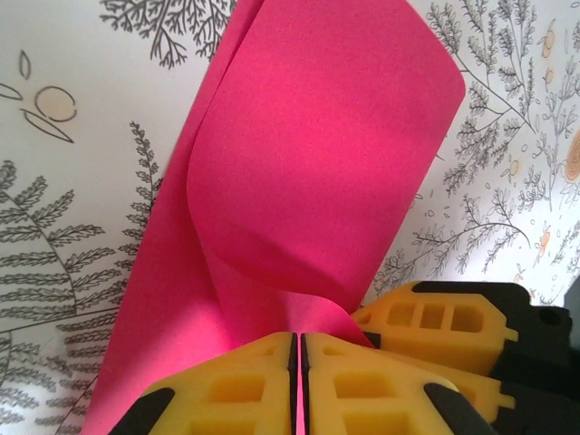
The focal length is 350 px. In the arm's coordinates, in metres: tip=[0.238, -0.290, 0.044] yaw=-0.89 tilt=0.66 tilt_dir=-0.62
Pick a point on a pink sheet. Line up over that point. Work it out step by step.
Pink sheet: at (327, 103)
Going straight down, the gripper lands at: (262, 316)
Error right in the picture ~ 0.033 m
Error up in the picture ~ 0.062 m
Picture right, in the arm's axes = (cos(yaw), sin(yaw)) = (cos(-0.89), sin(-0.89)) = (0.629, -0.777)
Picture up, in the arm's axes = (-sin(yaw), cos(yaw)) = (0.777, 0.629)
Move = error right * picture right + error up * picture up = 0.033 * (0.629, -0.777) + 0.062 * (0.777, 0.629) = (0.069, 0.013) m
Target = tip + move = (0.238, -0.290) + (0.069, 0.013) = (0.307, -0.277) m
Length of the move = sqrt(0.069**2 + 0.013**2) = 0.070 m
Already lined up (within 0.02 m)? 0.070 >= 0.02, so no
